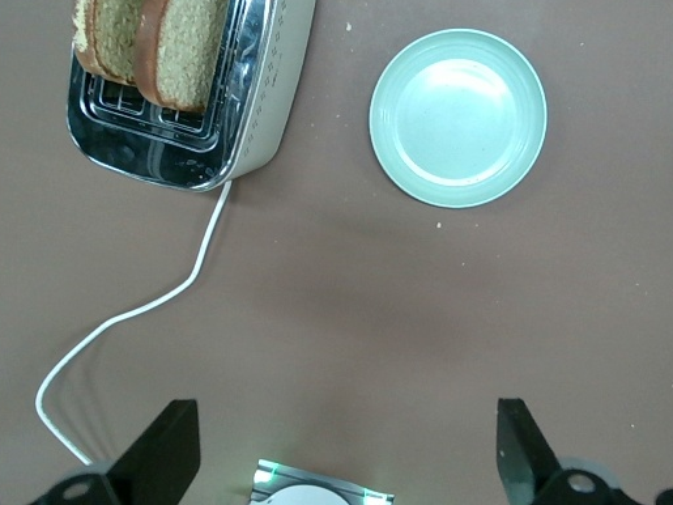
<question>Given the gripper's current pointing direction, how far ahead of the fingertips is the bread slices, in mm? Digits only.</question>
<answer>253</answer>
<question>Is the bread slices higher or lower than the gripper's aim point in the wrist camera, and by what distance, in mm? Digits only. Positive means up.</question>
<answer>180</answer>
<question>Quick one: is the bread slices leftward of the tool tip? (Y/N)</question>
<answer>Y</answer>
